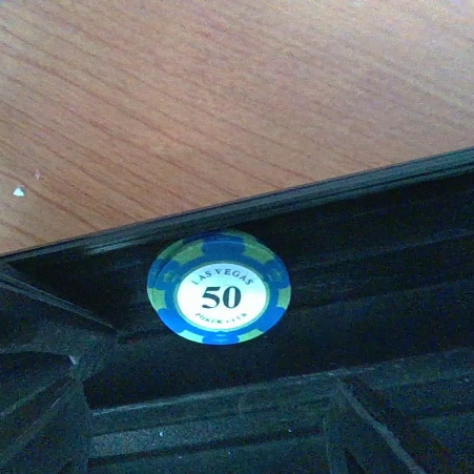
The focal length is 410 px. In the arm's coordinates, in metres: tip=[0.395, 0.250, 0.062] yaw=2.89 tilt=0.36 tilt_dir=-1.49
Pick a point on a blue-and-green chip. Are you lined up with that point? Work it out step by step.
Blue-and-green chip: at (220, 289)
Spot straight below the gripper: (221, 347)
Gap right in the image: about 0.001 m
Gap up in the image: about 0.020 m
Image right, in the arm's axes = (cos(yaw), sin(yaw)) = (cos(2.89), sin(2.89)) = (-0.969, 0.249)
Image up, in the arm's axes = (-sin(yaw), cos(yaw)) = (-0.249, -0.969)
Move = gap right * image right + gap up * image up = 0.001 * (-0.969, 0.249) + 0.020 * (-0.249, -0.969) = (-0.006, -0.019) m
Goal = tip + move = (0.395, 0.250) + (-0.006, -0.019) = (0.389, 0.231) m
Distance to move = sqrt((-0.006)^2 + (-0.019)^2) = 0.01992 m
Lined up (within 0.02 m)? 0.01992 < 0.02, so yes
